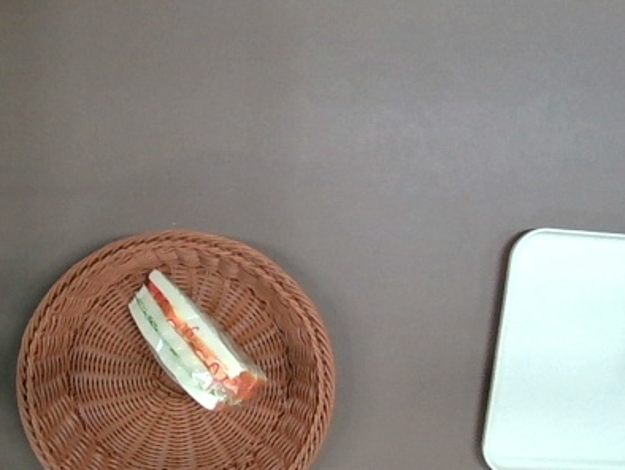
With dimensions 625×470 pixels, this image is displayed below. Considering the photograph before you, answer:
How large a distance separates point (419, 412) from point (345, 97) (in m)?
0.332

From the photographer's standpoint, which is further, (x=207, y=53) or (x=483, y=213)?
(x=483, y=213)

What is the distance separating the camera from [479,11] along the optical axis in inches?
24.42

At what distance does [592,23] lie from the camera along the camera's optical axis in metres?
0.640

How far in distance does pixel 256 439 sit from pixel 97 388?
167 millimetres

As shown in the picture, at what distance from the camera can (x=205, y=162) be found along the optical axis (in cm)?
58.8

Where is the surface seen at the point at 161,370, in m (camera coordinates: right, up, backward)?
(-0.147, -0.131, -0.578)

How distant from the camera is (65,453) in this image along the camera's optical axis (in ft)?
1.801

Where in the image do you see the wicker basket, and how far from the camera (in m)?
(78, 427), 0.570 m

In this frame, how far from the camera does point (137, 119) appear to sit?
574 millimetres

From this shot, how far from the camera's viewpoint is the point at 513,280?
25.62 inches

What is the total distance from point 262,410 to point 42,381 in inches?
8.47

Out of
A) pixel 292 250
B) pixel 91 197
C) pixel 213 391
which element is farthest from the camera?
pixel 292 250

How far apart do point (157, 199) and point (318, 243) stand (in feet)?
0.534

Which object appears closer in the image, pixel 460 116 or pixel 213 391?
pixel 213 391

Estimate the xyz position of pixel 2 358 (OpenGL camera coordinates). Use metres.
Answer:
(-0.306, -0.121, -0.571)

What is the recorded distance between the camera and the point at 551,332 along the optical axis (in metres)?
0.665

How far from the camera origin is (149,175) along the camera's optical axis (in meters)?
0.580
